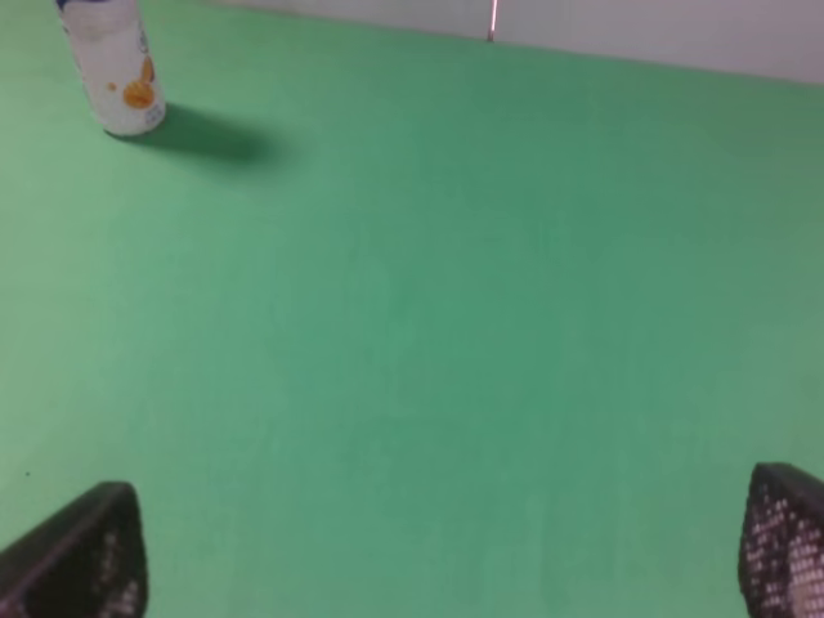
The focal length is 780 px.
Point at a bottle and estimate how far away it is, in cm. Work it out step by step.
Location: (113, 65)
Edges: (80, 72), (149, 53)
Apparent size = √((149 − 80)² + (72 − 53)²) = 72 px
True size ≈ 4.6 cm
Depth = focal length × true size ÷ apparent size = 780 × 4.6 ÷ 72 = 49.8 cm
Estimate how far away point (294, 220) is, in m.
0.52
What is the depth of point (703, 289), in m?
0.48
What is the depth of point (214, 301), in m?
0.47
